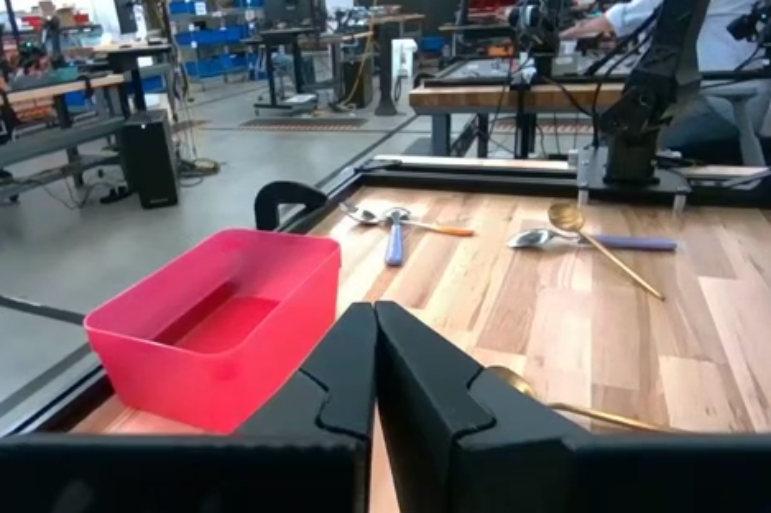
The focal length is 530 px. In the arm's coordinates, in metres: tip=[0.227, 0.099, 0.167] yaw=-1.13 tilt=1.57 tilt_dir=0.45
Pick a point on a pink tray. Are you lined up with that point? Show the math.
Pink tray: pixel (217, 329)
Spot straight below the gripper: below the image
Error right in the image ≈ -0.122 m
Error up in the image ≈ 0.302 m
Image right, in the arm's axes = (cos(yaw), sin(yaw)) = (cos(-1.13), sin(-1.13)) = (0.427, -0.904)
Image up, in the arm's axes = (-sin(yaw), cos(yaw)) = (0.904, 0.427)
Move = error right × image right + error up × image up = -0.122 × (0.427, -0.904) + 0.302 × (0.904, 0.427) = (0.221, 0.239) m
Target = tip + move = (0.227, 0.099) + (0.221, 0.239) = (0.448, 0.338) m
Length of the move = √(0.221² + 0.239²) = 0.326 m
Lined up (within 0.02 m)? 0.326 ≥ 0.02, so no
